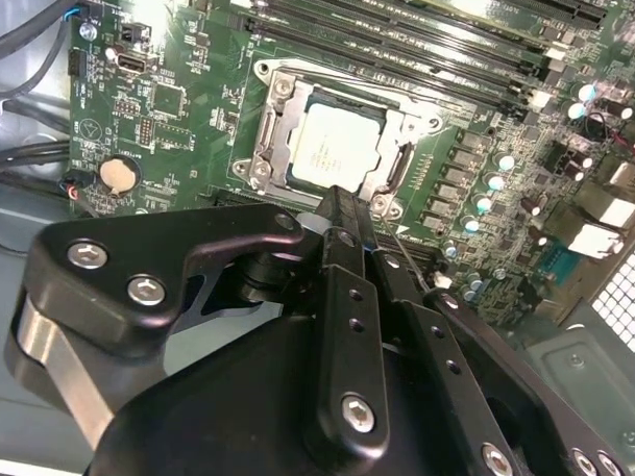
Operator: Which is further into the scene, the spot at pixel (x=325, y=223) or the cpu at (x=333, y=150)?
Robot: The cpu at (x=333, y=150).
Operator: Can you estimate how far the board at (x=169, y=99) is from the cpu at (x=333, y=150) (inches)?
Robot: Around 3.6 inches.
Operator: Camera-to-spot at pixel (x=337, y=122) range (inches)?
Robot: Around 8.5 inches.
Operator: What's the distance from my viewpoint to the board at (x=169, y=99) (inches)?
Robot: Around 8.7 inches.
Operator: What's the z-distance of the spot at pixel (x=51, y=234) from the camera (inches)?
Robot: Around 2.8 inches.
